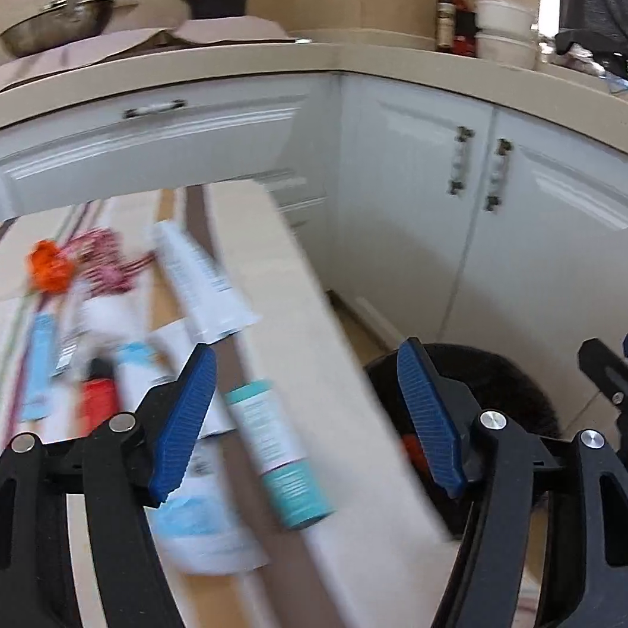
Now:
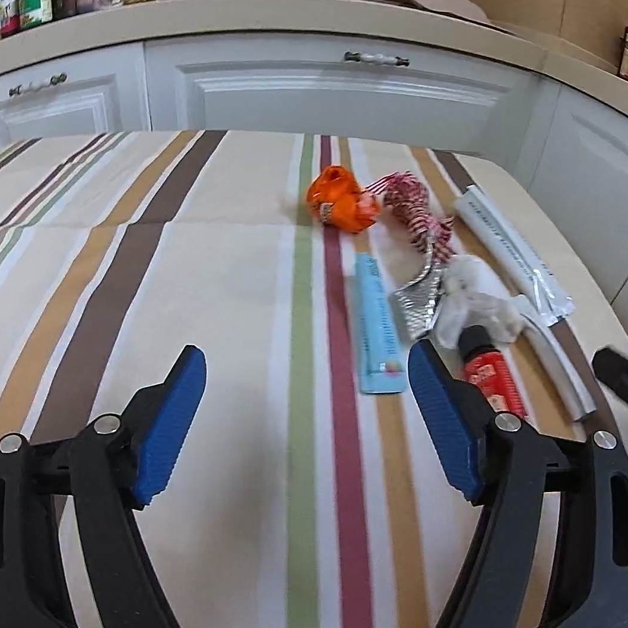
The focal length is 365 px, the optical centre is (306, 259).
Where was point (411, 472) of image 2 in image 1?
hidden
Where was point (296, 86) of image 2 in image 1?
[89, 154]
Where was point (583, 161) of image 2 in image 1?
[393, 145]
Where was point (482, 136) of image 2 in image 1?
[288, 150]
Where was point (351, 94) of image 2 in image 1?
[140, 147]
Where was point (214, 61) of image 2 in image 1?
[17, 150]
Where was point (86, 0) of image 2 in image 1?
out of view
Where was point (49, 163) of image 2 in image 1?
out of view
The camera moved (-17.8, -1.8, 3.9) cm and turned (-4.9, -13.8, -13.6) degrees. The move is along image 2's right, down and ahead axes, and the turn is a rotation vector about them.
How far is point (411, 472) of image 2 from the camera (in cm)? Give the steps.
Match in image 1: hidden, so can't triangulate
Depth ≈ 13.4 cm
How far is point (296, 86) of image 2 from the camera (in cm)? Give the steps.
Match in image 1: (89, 154)
Lens distortion: too large to triangulate
Depth ≈ 57.7 cm
